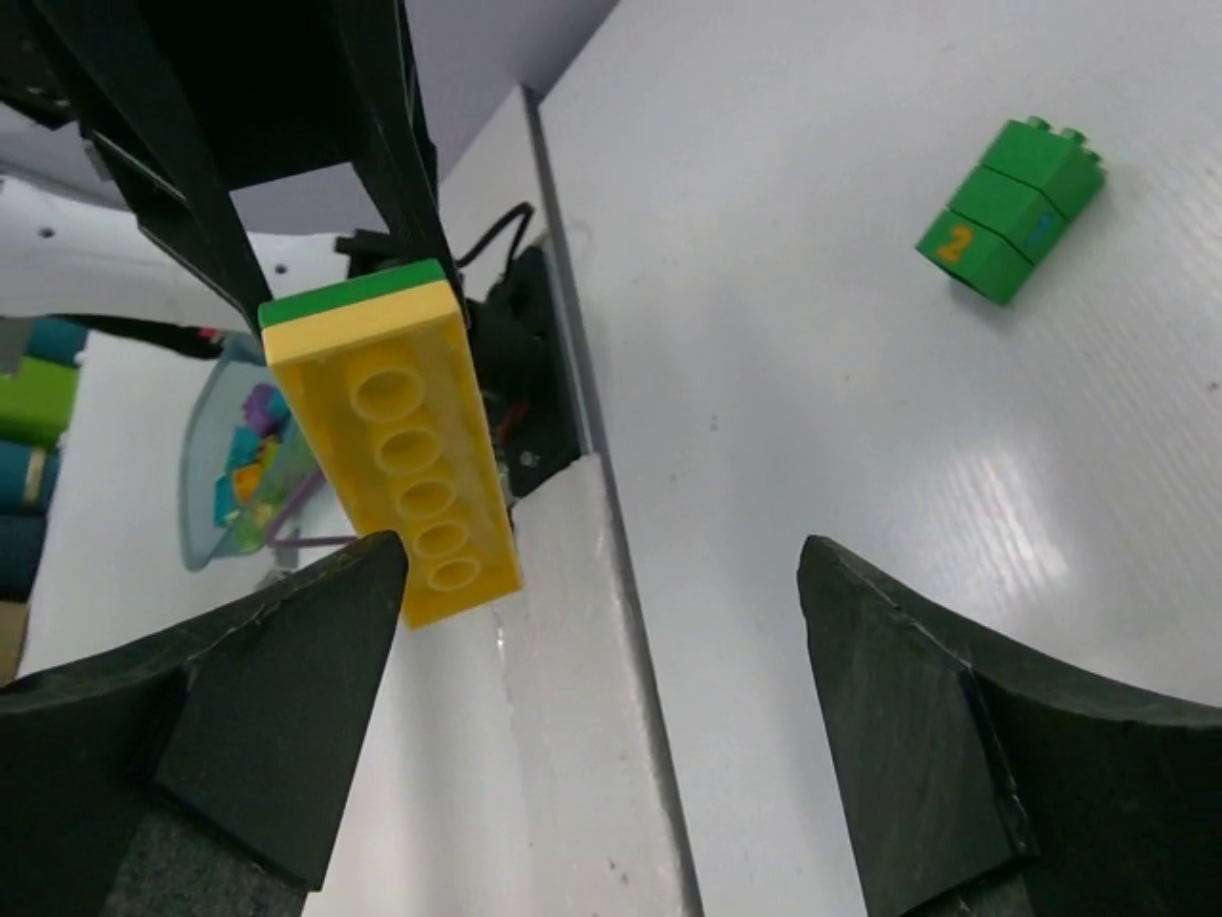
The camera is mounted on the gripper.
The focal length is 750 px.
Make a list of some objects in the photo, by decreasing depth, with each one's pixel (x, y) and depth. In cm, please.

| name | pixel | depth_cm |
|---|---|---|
| green toy block | [37, 402] | 210.3 |
| clear plastic container | [218, 409] | 95.1 |
| green toy block | [967, 251] | 28.7 |
| green toy block | [1003, 205] | 27.9 |
| green toy block | [1062, 167] | 26.7 |
| green toy block | [424, 272] | 13.5 |

